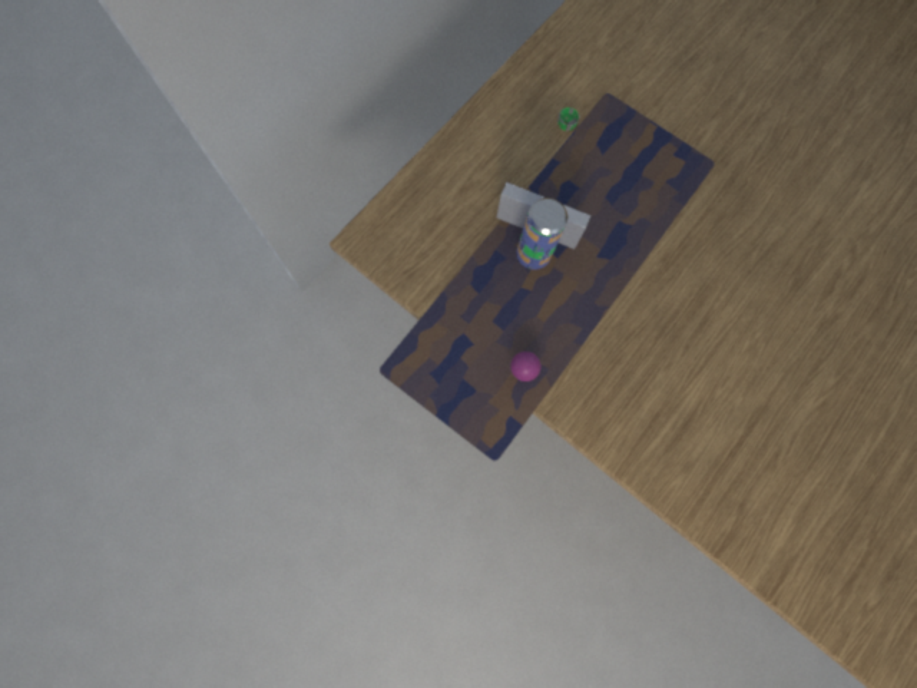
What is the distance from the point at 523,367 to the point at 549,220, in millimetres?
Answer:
204 mm
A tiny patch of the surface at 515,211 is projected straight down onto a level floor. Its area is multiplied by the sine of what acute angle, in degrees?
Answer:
0 deg
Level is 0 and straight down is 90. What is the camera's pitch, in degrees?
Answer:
76 deg
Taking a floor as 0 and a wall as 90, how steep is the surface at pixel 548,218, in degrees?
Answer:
0 deg
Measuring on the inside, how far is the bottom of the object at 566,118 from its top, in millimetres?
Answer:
12 mm
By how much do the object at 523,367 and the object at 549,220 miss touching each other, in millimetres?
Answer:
135 mm
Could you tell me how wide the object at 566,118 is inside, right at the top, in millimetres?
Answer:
31 mm
